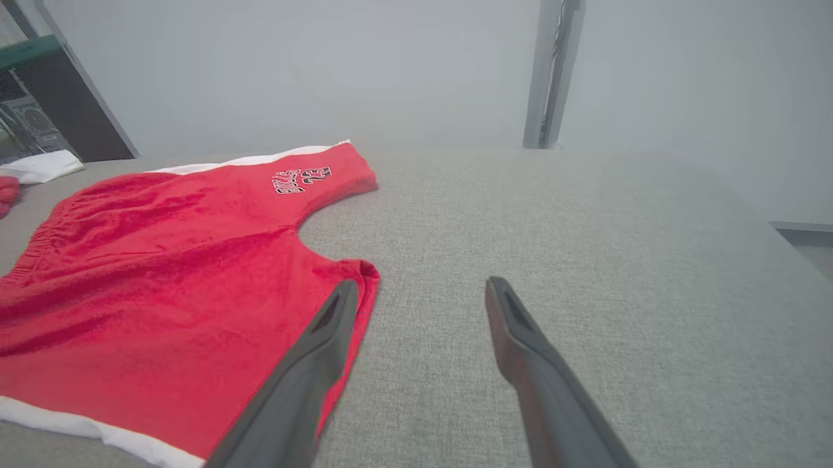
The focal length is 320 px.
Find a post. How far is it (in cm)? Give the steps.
Location: (547, 71)
Opposite edges: (532, 71), (570, 76)
Size in pixels = sqrt((570 - 532)^2 + (76 - 71)^2) = 38 px
Real size: about 6.8 cm
Depth = focal length * real size / size in pixels = 320 * 6.8 / 38 = 57.3 cm
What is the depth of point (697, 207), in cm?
27.0
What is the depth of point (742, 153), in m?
0.58
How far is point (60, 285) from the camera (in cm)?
20.6
